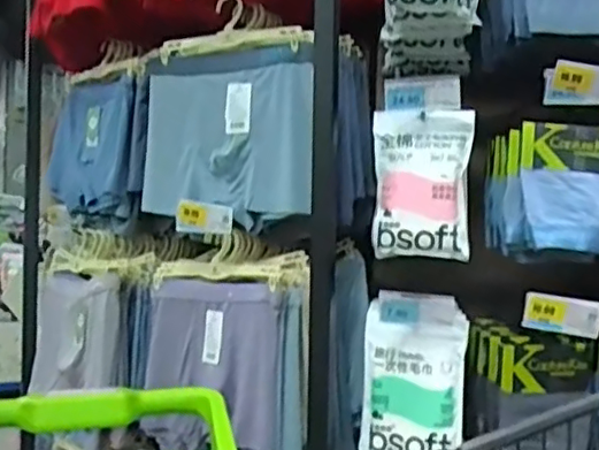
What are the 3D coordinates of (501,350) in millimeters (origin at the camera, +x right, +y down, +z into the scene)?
(293, 181, 999)

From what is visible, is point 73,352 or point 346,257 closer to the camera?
point 346,257

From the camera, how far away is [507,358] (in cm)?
99.3

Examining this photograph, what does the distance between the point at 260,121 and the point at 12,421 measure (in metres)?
0.579

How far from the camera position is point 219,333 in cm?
110.2

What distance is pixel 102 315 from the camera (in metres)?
1.306

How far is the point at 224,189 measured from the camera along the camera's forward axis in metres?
1.150

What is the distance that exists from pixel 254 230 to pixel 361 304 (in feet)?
0.792

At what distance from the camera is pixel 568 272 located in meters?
1.274

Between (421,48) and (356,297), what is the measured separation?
443mm

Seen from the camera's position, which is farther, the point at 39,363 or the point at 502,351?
the point at 39,363

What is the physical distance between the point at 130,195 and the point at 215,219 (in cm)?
32.4

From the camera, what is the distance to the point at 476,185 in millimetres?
1202

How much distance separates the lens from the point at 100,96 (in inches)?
58.48

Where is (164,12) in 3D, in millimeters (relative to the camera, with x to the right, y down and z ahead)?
(-241, -381, 1220)

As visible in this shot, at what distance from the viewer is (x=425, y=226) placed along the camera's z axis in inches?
38.79

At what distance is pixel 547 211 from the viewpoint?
983 millimetres

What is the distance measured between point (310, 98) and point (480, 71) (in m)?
0.349

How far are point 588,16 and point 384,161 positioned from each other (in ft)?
1.226

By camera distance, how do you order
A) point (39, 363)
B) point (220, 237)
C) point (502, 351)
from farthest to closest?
point (39, 363) → point (220, 237) → point (502, 351)

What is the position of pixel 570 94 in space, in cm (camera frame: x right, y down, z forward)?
(37.7, -18.1, 96.1)

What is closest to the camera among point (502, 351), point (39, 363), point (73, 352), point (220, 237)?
point (502, 351)

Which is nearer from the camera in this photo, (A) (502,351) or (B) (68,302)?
(A) (502,351)
